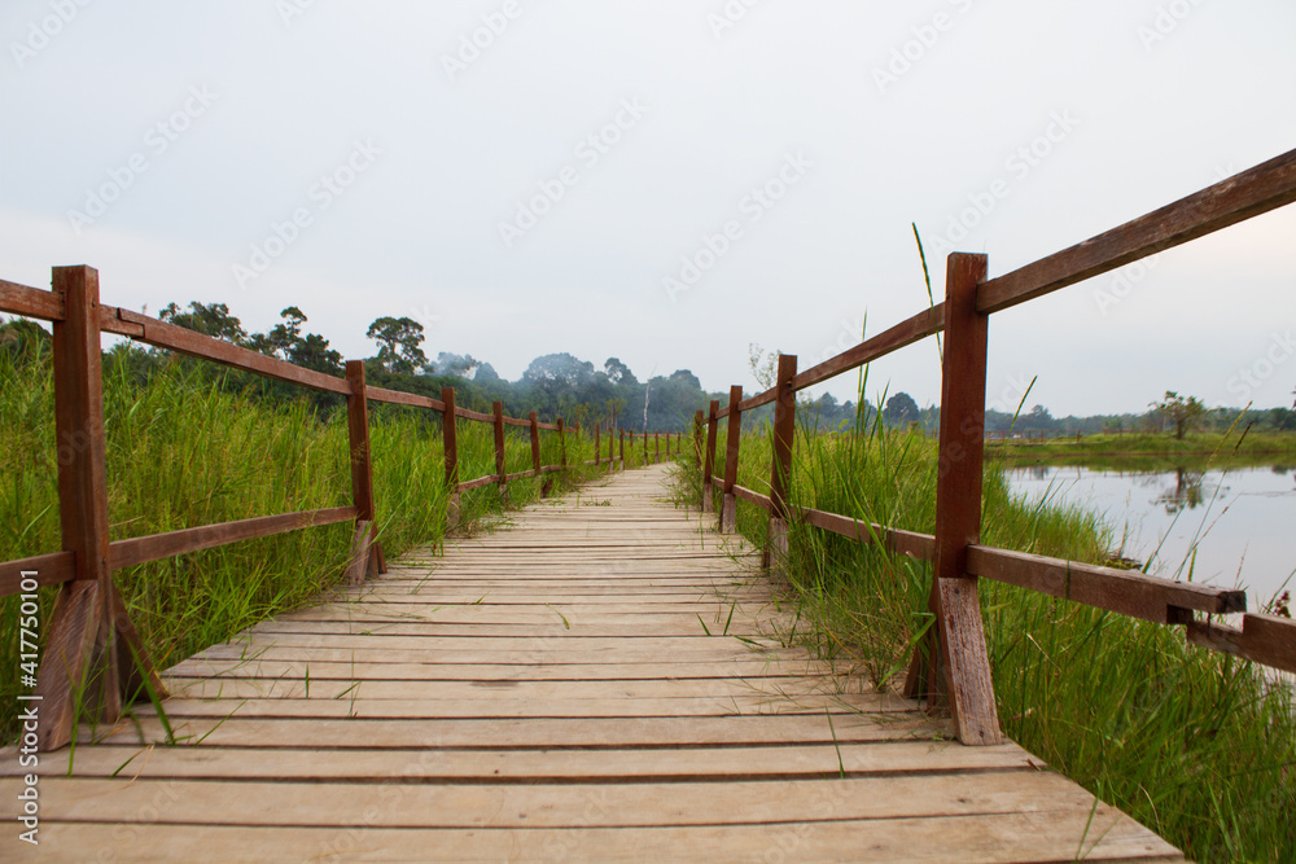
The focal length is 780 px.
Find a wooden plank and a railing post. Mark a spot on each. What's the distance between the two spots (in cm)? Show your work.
Wooden plank: at (537, 707), depth ≈ 175.7 cm
Railing post: at (959, 521), depth ≈ 161.8 cm
Offset in the image plane ≈ 99.7 cm
Depth offset = 175.7 − 161.8 = 13.9 cm
Straight-line distance = √(offset in the image plane² + depth offset²) = √(99.7² + 13.9²) = 100.7 cm
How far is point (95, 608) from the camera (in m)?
1.568
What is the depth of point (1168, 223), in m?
1.206
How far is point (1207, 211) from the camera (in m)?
1.146
